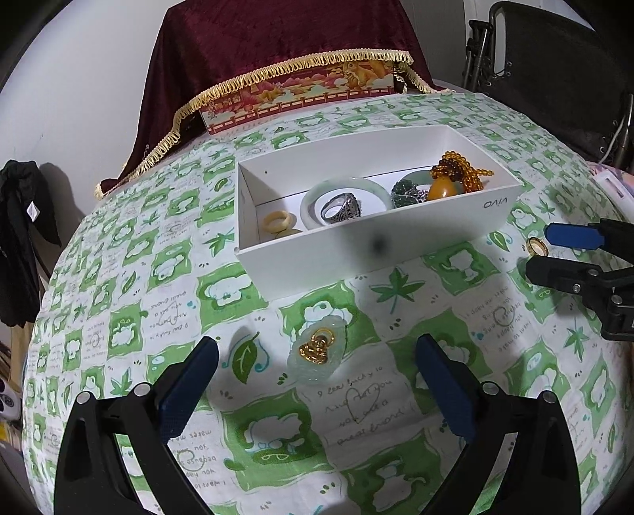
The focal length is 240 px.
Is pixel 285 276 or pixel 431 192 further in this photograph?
pixel 431 192

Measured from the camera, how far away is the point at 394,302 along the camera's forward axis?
12.8 centimetres

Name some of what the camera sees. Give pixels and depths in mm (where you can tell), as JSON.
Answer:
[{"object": "cream ring", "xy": [279, 221]}, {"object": "silver ring", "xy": [340, 208]}, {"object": "white box", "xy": [377, 258], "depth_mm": 134}, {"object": "jade bangle", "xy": [344, 185]}]

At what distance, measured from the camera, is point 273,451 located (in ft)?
0.288

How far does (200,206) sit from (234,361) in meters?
0.162

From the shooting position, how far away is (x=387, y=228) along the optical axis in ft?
0.385

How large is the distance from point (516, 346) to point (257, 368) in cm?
14.2

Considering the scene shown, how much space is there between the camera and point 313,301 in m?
0.137

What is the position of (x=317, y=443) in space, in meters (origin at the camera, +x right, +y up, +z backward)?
(0.000, -0.078, -0.089)

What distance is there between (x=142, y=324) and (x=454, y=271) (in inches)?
8.35

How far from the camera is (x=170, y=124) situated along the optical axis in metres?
0.340

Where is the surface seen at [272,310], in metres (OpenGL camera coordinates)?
(-0.026, -0.023, -0.136)

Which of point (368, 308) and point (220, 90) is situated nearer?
point (368, 308)

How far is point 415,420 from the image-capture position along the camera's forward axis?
0.291 ft

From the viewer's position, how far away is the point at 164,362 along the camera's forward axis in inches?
4.65

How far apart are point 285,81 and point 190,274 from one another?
404 millimetres

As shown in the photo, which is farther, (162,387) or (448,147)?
(448,147)

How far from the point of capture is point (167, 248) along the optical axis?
181 mm
